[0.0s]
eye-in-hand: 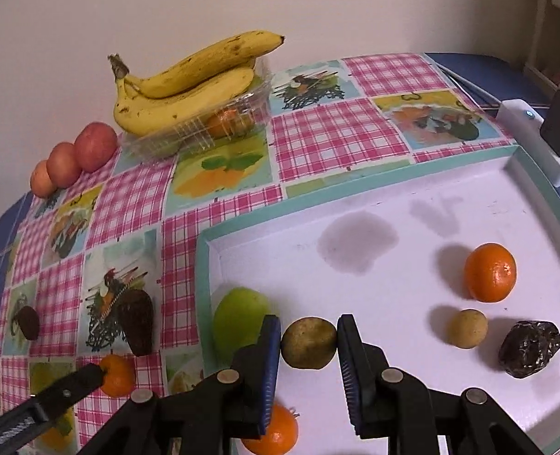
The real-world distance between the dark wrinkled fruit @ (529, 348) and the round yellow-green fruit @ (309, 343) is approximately 5.3in.
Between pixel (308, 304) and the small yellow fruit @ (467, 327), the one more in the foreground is the small yellow fruit @ (467, 327).
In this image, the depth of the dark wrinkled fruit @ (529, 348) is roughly 4.1in.
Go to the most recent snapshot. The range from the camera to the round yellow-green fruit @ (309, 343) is 4.2in.
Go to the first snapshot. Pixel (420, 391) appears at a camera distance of 2.4in.
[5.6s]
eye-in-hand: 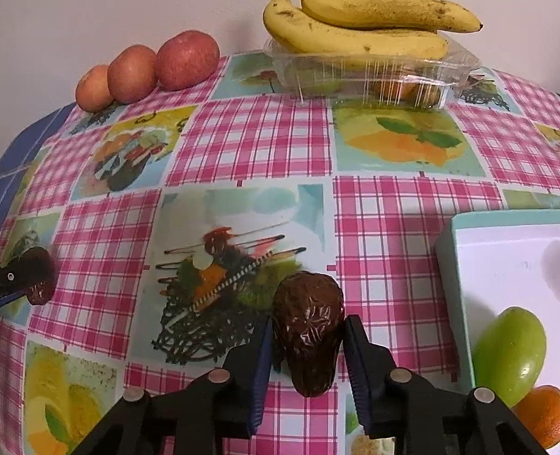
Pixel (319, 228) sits 6.5in from the camera.
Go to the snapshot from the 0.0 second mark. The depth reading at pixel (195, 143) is 12.2in.
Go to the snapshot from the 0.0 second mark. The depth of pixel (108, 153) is 14.9in.
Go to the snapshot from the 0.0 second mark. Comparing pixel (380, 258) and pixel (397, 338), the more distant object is pixel (380, 258).
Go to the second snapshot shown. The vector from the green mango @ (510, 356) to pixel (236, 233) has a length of 6.3in.
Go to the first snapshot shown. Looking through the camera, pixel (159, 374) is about 7.4in away.
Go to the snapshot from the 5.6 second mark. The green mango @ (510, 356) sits 3.1in from the camera.
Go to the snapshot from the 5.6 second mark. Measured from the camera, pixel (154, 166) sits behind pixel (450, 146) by 1.2in.
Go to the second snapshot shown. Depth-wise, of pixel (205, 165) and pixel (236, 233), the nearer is pixel (236, 233).
